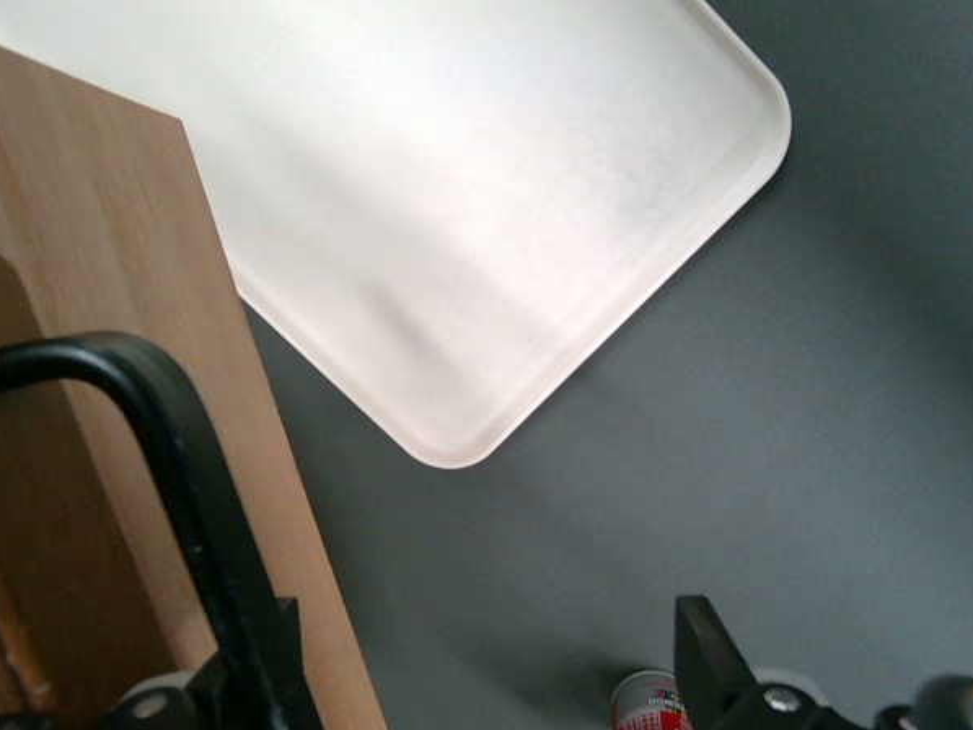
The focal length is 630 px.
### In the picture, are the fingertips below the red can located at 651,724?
no

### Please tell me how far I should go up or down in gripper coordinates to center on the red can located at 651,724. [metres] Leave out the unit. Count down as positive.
0.155

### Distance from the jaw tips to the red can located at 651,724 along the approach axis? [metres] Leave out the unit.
0.173

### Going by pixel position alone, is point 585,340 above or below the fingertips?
above

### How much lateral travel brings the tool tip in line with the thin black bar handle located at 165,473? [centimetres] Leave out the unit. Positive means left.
4.6

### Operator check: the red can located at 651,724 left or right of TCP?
right

